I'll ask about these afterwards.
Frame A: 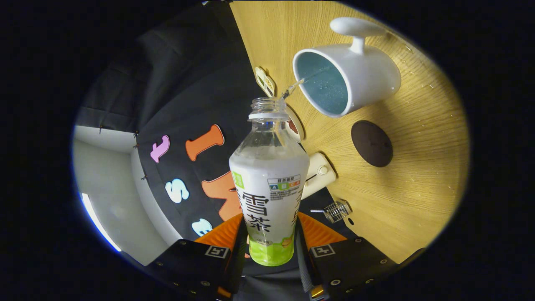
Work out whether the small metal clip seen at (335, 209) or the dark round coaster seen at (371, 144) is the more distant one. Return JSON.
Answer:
{"value": "small metal clip"}
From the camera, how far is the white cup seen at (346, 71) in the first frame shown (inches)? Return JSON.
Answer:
{"value_in": 2.1}
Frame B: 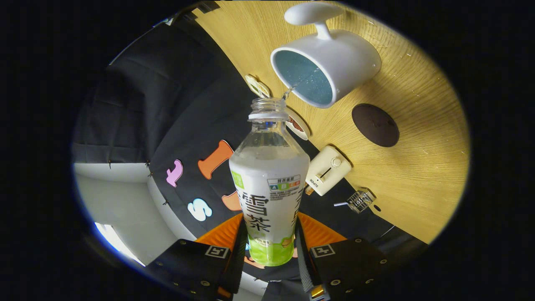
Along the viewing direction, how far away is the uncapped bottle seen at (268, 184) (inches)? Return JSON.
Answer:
{"value_in": 3.3}
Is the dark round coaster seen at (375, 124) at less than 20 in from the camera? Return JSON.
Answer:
{"value": true}
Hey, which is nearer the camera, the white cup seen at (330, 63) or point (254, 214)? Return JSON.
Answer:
{"value": "white cup seen at (330, 63)"}
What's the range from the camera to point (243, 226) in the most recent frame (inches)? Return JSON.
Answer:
{"value_in": 4.5}
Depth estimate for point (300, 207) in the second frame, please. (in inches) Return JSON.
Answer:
{"value_in": 27.2}
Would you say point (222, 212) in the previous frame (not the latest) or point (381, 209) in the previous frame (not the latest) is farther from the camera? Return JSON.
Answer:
{"value": "point (222, 212) in the previous frame (not the latest)"}
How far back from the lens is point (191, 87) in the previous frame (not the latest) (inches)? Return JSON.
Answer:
{"value_in": 31.0}
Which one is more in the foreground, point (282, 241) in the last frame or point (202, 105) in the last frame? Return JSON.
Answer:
{"value": "point (282, 241) in the last frame"}
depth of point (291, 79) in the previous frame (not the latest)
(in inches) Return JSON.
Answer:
{"value_in": 12.4}
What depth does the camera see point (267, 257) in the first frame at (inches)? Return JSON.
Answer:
{"value_in": 4.3}
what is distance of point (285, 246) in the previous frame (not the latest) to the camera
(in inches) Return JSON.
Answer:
{"value_in": 4.3}
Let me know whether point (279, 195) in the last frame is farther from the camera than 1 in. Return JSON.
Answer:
{"value": true}
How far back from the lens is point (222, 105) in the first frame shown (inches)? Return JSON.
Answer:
{"value_in": 29.9}
